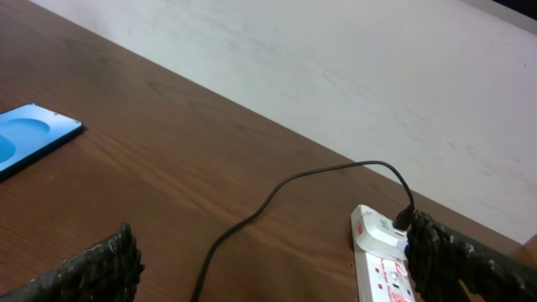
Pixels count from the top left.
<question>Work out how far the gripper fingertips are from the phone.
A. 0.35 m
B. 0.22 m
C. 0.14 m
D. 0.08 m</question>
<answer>A. 0.35 m</answer>
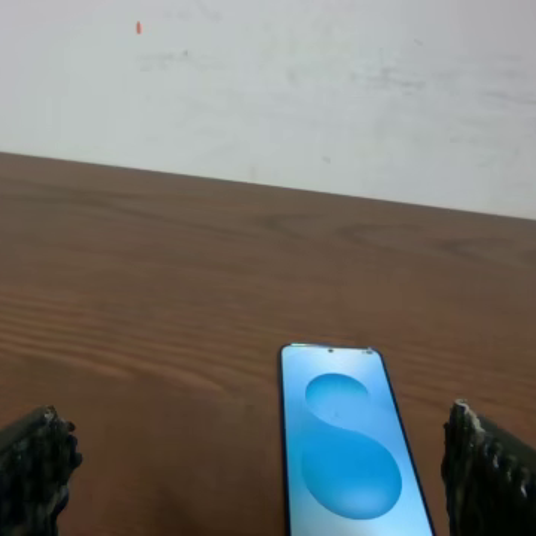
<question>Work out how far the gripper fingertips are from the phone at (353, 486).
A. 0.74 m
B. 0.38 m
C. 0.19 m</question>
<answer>C. 0.19 m</answer>
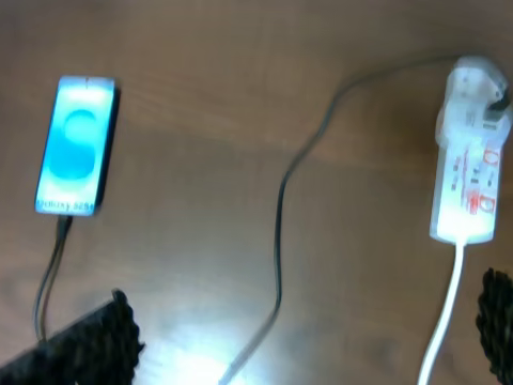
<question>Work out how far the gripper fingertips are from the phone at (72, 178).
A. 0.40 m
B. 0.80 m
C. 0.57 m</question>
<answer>A. 0.40 m</answer>
